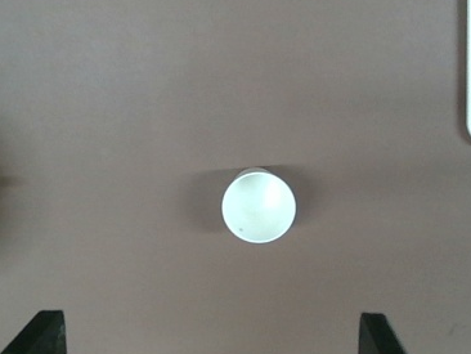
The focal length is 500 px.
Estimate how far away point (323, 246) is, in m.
0.623
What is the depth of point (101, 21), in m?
0.577
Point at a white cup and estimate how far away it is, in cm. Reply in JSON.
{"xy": [258, 202], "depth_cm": 57.4}
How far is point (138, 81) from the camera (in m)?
0.588
